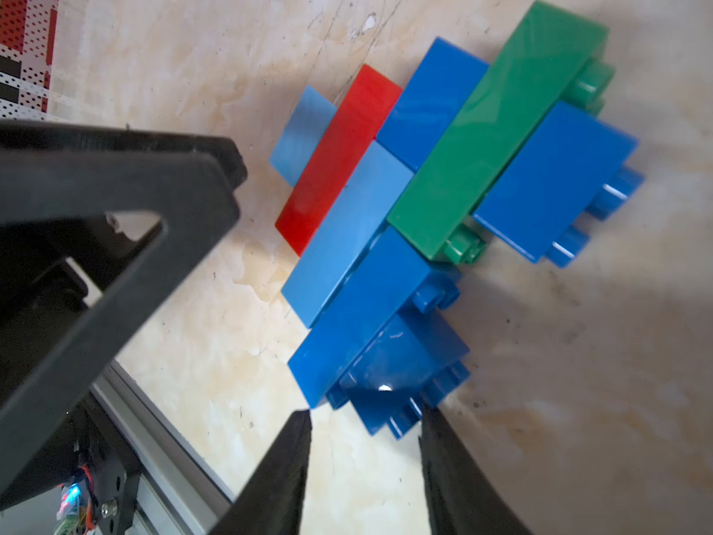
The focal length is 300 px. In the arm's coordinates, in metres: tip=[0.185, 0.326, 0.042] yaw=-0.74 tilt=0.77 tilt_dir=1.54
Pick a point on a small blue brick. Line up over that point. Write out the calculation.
Small blue brick: pixel (398, 366)
Spot straight below the gripper: (367, 431)
Gap right in the image: about 0.010 m
Gap up in the image: about 0.020 m
Image right, in the arm's axes = (cos(yaw), sin(yaw)) = (cos(-0.74), sin(-0.74)) = (0.738, -0.674)
Image up, in the arm's axes = (-sin(yaw), cos(yaw)) = (0.674, 0.738)
Move = gap right * image right + gap up * image up = 0.010 * (0.738, -0.674) + 0.020 * (0.674, 0.738) = (0.021, 0.008) m
Target = tip + move = (0.185, 0.326) + (0.021, 0.008) = (0.206, 0.334) m
Length of the move = sqrt(0.021^2 + 0.008^2) = 0.022 m
Already lined up (within 0.02 m)? 0.022 >= 0.02, so no
